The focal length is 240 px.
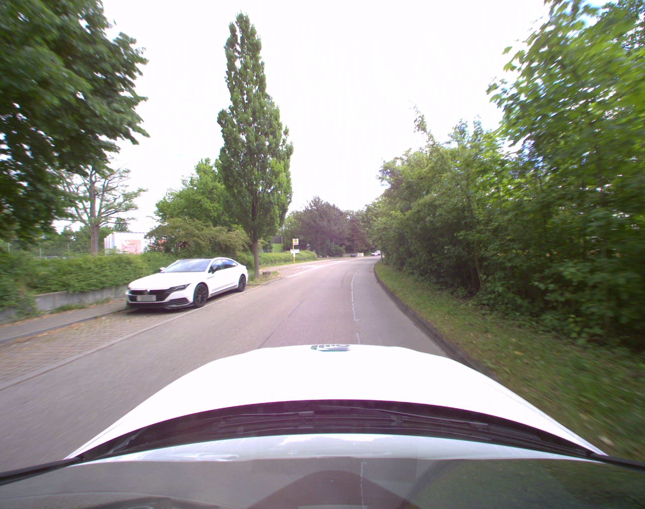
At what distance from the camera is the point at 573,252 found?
401 centimetres

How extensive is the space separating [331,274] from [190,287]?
1176cm

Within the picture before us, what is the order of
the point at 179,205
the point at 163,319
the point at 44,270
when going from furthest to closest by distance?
the point at 179,205 > the point at 44,270 > the point at 163,319

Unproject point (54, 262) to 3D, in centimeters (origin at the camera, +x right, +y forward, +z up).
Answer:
(-774, 686, -27)

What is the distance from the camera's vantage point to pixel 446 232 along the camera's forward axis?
301 inches

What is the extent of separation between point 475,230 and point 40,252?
12136 mm

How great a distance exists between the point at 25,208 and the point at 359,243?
6557cm

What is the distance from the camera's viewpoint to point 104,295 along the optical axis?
296 inches

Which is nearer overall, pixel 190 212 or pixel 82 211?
pixel 82 211

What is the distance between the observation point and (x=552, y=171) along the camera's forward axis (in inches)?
156

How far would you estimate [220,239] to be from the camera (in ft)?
51.5

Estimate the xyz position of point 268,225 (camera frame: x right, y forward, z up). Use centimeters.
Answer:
(-340, 1413, 161)

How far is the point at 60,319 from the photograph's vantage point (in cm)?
559

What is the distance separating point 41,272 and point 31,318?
1230 mm

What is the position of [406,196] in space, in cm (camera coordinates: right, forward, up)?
(315, 953, 222)

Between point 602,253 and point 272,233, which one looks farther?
point 272,233

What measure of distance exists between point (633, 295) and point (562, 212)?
1.29 metres

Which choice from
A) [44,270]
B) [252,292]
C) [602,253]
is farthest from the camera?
[252,292]

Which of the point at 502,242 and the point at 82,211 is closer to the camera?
the point at 502,242

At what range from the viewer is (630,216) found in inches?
130

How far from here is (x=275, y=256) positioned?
30.8 metres

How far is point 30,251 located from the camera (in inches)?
268

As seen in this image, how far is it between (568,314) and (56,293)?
1149cm
